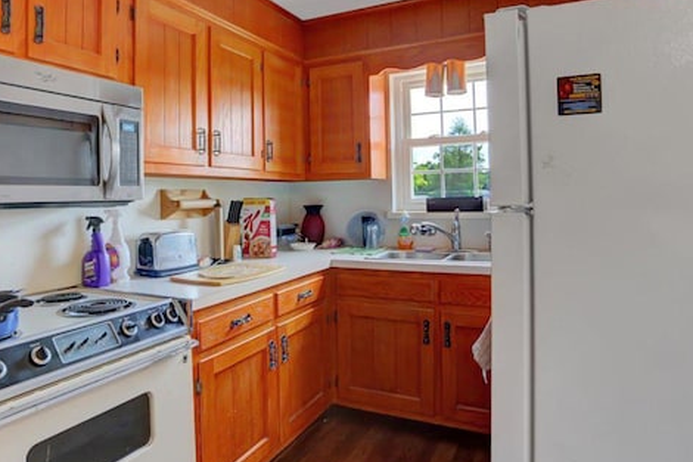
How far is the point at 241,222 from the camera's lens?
272 cm

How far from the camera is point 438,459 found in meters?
2.34

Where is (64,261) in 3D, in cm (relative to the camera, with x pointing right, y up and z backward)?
(-113, -12, -186)

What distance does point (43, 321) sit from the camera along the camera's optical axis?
135 centimetres

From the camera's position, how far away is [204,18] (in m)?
2.19

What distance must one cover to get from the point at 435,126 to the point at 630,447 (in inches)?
90.5

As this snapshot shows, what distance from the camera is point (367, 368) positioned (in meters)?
2.64

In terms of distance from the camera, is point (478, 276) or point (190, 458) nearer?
point (190, 458)

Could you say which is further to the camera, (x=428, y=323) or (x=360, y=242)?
(x=360, y=242)

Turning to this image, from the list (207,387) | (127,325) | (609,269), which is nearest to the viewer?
(609,269)

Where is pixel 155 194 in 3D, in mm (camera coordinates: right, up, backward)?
(-942, 183, -2314)

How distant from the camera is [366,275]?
260 cm

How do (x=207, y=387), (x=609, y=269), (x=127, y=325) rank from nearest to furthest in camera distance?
(x=609, y=269), (x=127, y=325), (x=207, y=387)

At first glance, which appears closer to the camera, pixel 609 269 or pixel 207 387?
pixel 609 269

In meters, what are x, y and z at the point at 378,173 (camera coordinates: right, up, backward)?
(0.20, 0.37, -3.08)

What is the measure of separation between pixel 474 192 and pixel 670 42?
1974 millimetres

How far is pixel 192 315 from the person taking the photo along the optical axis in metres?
1.66

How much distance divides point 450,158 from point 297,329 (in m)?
1.54

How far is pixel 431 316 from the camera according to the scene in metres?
2.48

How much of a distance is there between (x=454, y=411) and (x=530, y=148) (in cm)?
164

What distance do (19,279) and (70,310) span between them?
1.40ft

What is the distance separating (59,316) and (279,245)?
6.07ft

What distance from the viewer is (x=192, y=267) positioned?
2.26 metres
